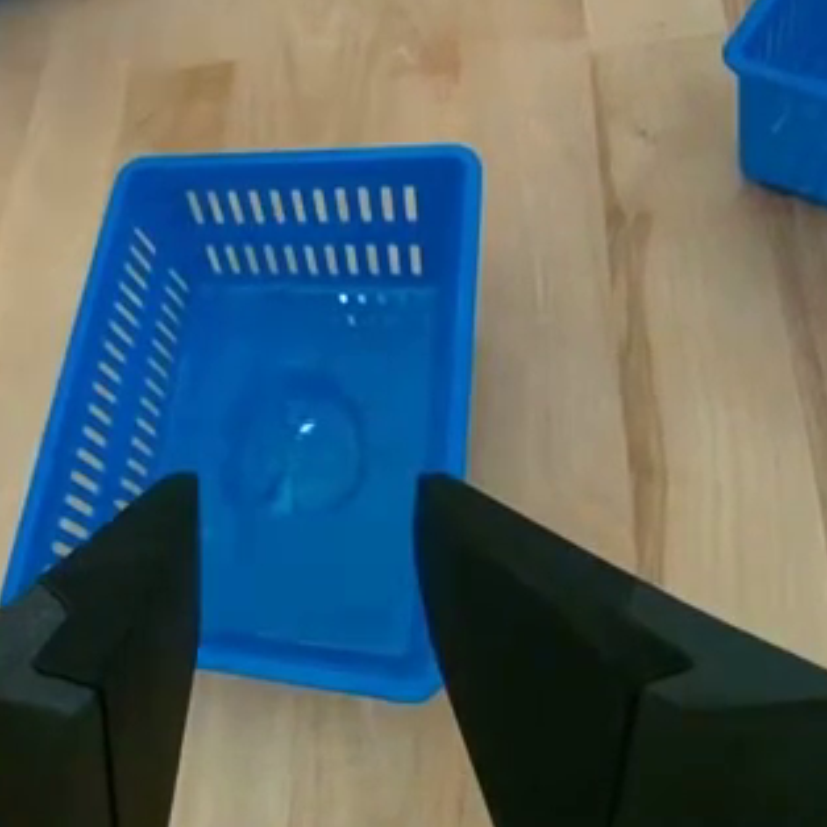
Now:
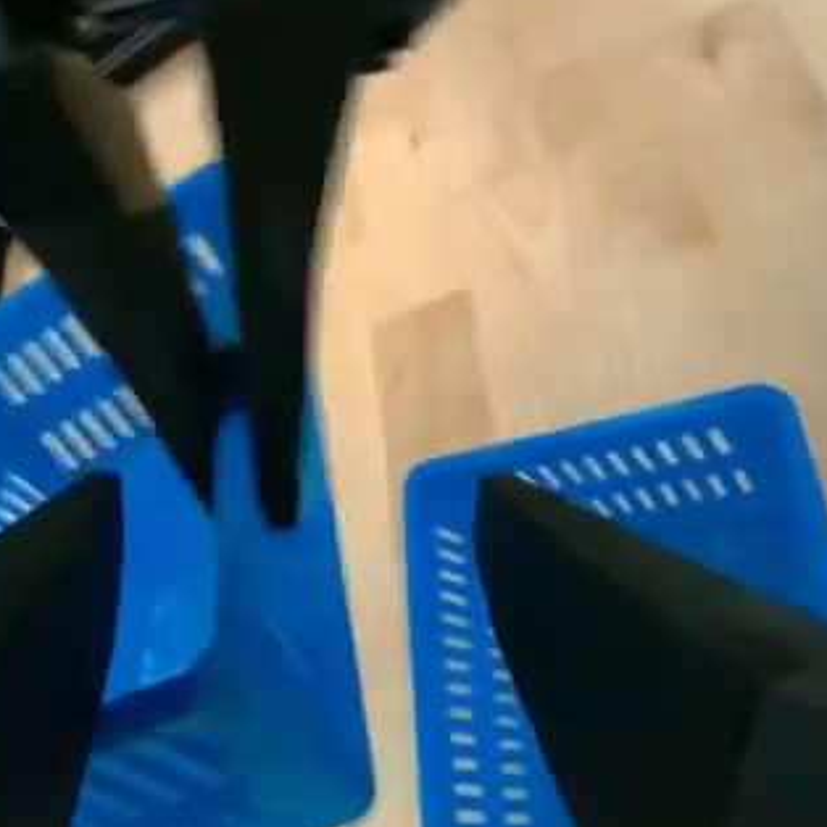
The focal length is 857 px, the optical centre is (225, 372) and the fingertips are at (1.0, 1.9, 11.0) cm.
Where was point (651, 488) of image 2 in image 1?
[339, 247]
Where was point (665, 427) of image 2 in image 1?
[371, 172]
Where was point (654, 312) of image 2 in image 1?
[390, 120]
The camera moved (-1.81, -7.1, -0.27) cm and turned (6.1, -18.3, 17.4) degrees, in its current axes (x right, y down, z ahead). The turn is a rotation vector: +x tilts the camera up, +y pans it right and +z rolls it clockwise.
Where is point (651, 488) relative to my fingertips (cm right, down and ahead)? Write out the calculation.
Match in image 1: (339, 247)
Lens distortion: small
With the camera's turn undone = (339, 247) rotated by (-6.1, 18.3, -17.4) degrees = (599, 257)
Disparity in y = 257 - 488 = -231 px
Pixels from centre = 257 - 372 = -115 px
Depth = (focal length × move down - pixels from centre × move ahead) / disparity = (857 × (-7.1) - (-115) × (-0.27)) / (-231) = (-6084.7 - 31.05) / (-231) = -6115.75 / (-231) = 26.5 cm
Right of the camera = (x - centre x) × depth / focal length = (651 - 225) × 26.5 / 857 = 13.2 cm
Down from the camera = (y - centre y) × depth / focal length = (488 - 372) × 26.5 / 857 = 3.6 cm
Offset = (right, down, depth) - fingertips = (13.2, 3.6, 26.5) - (1.0, 1.9, 11.0) = (12.2, 1.7, 15.5) cm
Would closing now pinch that exact spot? no
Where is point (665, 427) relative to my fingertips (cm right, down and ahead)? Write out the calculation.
Match in image 1: (371, 172)
Lens distortion: small
With the camera's turn undone = (371, 172) rotated by (-6.1, 18.3, -17.4) degrees = (607, 170)
Disparity in y = 170 - 427 = -257 px
Pixels from centre = 170 - 372 = -202 px
Depth = (focal length × move down - pixels from centre × move ahead) / disparity = (857 × (-7.1) - (-202) × (-0.27)) / (-257) = (-6084.7 - 54.54) / (-257) = -6139.24 / (-257) = 23.9 cm
Right of the camera = (x - centre x) × depth / focal length = (665 - 225) × 23.9 / 857 = 12.3 cm
Down from the camera = (y - centre y) × depth / focal length = (427 - 372) × 23.9 / 857 = 1.5 cm
Offset = (right, down, depth) - fingertips = (12.3, 1.5, 23.9) - (1.0, 1.9, 11.0) = (11.3, -0.4, 12.9) cm
Would closing now pinch that exact spot? no
